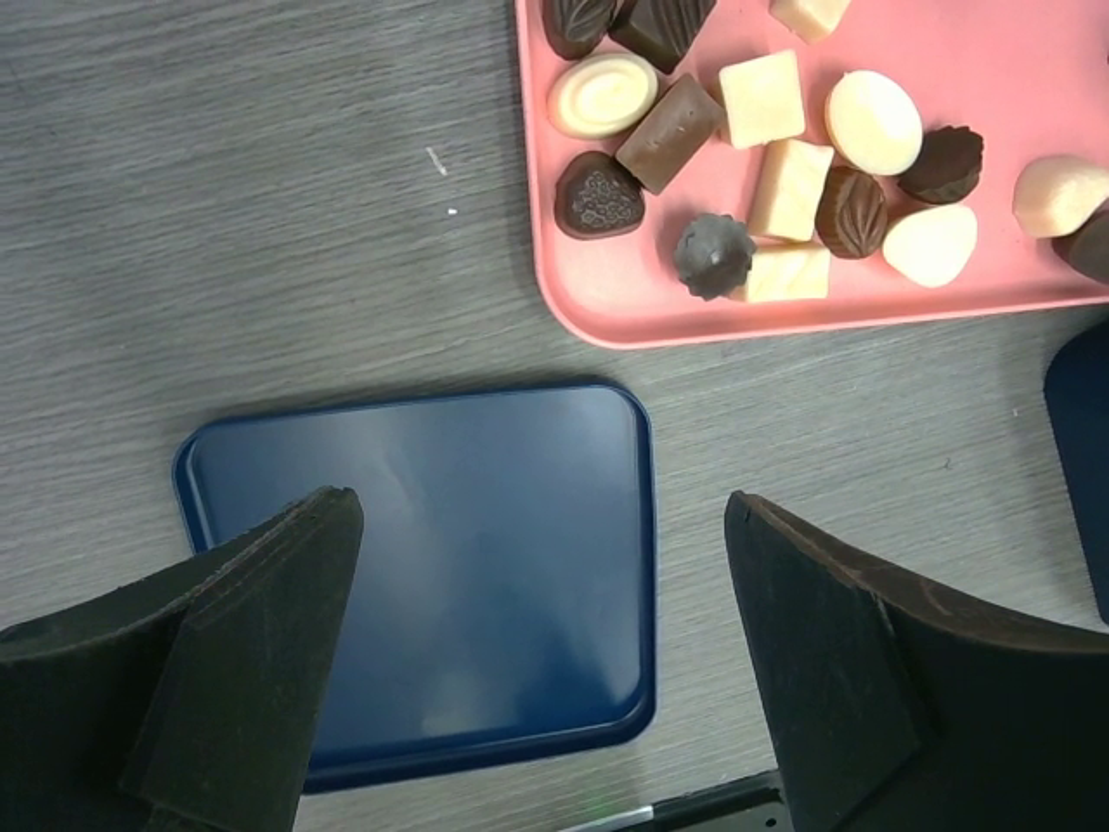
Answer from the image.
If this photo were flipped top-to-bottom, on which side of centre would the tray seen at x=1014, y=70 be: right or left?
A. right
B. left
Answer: A
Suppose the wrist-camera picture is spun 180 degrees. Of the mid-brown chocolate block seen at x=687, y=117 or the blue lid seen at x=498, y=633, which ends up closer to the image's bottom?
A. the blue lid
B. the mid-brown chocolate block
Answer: B
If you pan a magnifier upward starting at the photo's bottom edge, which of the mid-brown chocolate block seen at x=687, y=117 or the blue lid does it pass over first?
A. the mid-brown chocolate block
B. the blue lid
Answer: B
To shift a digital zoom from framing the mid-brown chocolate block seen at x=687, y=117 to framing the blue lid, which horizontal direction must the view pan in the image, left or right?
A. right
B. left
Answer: B
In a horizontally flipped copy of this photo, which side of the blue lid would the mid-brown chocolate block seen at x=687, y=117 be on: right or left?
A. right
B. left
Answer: B
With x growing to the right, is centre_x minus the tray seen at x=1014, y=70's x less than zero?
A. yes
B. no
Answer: A
